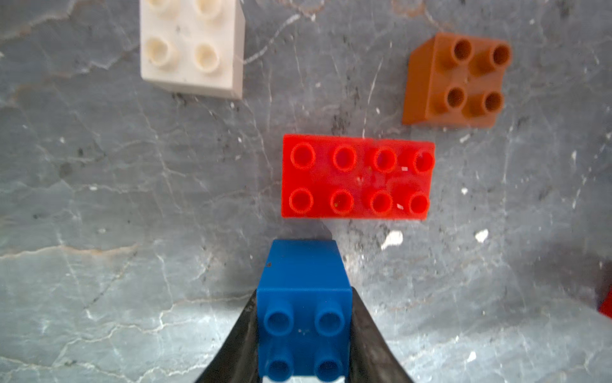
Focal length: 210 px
The distance between the lens and the blue brick at (303, 274) is 7.9 cm.
A gripper closing on the long red brick at (355, 179) needs an opening of about 3.1 cm.
Measured end to end, the long red brick at (355, 179) is approximately 6.3 cm.
The Euclidean distance from the long red brick at (355, 179) to the blue brick at (303, 274) measures 4.0 cm.
The camera depth at the long red brick at (355, 179) is 8.7 cm.
